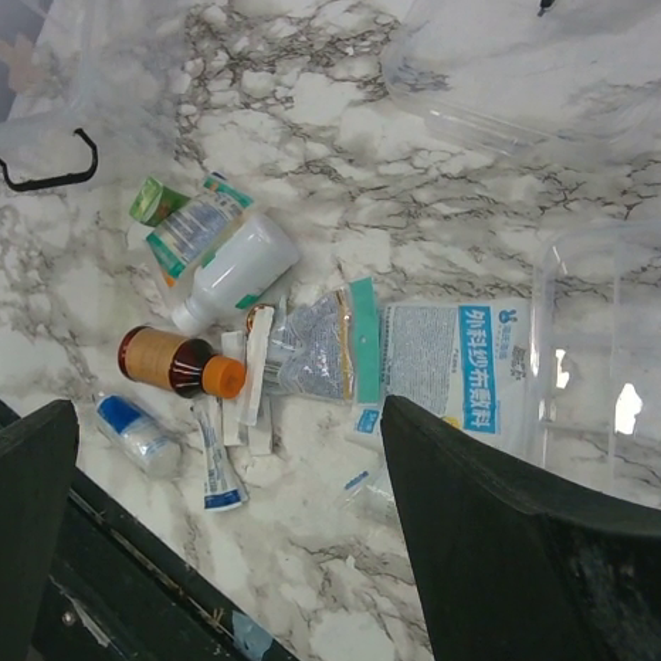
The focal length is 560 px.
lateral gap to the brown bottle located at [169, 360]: left by 50 mm
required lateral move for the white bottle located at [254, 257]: right
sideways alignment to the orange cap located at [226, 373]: left by 10 mm
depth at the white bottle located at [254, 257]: 375 mm
